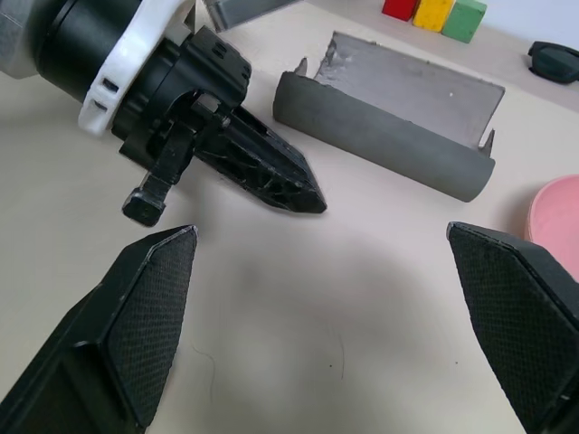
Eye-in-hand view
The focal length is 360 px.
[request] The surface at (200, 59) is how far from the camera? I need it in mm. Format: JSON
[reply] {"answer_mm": 140}
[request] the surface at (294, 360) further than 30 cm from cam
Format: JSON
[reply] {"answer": false}
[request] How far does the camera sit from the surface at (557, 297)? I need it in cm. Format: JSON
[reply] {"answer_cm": 6.2}
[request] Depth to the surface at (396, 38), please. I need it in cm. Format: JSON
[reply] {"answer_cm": 43.6}
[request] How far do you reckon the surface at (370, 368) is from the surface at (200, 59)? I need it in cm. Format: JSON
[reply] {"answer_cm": 14.6}
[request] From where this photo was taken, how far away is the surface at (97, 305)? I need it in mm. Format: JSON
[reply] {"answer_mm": 62}
